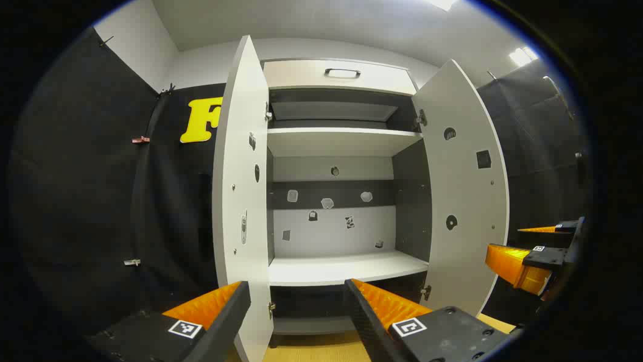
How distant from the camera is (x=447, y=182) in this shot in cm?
43.4

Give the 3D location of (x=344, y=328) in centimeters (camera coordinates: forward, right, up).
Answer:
(40.4, 8.8, -47.2)

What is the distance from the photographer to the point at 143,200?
684 millimetres

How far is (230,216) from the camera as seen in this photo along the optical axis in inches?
9.30

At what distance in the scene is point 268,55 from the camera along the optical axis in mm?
1170

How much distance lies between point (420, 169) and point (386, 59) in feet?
4.55

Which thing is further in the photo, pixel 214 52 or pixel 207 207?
pixel 214 52

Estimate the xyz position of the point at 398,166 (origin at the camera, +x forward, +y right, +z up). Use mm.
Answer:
(739, 311, 69)

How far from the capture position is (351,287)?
0.423 ft

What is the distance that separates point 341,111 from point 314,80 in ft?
0.66

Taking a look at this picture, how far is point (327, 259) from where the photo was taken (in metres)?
0.64

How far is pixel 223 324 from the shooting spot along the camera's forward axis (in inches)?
2.83

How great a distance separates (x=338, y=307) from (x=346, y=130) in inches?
25.87

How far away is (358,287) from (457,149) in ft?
1.44

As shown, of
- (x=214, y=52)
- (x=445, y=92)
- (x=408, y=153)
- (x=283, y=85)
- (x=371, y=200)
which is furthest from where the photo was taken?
(x=214, y=52)

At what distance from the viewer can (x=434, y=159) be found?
49.1cm

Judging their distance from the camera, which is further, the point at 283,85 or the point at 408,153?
the point at 408,153

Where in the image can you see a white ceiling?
(301, 12)
